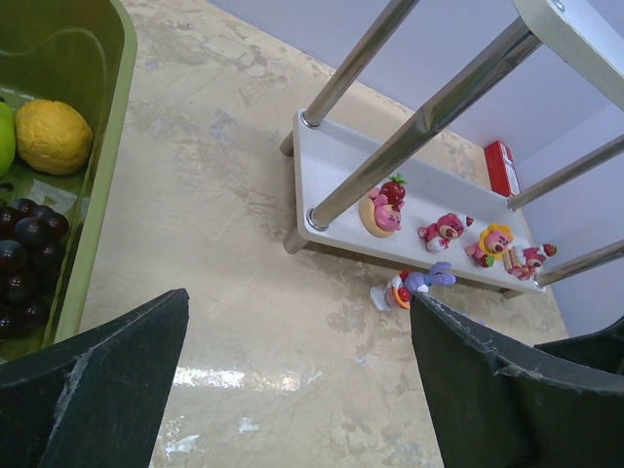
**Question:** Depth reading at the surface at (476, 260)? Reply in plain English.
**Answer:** I'd say 22.9 inches.

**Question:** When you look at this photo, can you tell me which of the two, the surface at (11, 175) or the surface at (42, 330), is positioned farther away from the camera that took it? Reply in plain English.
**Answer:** The surface at (11, 175) is deeper.

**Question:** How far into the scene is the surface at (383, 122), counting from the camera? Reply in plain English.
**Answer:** About 29.6 inches.

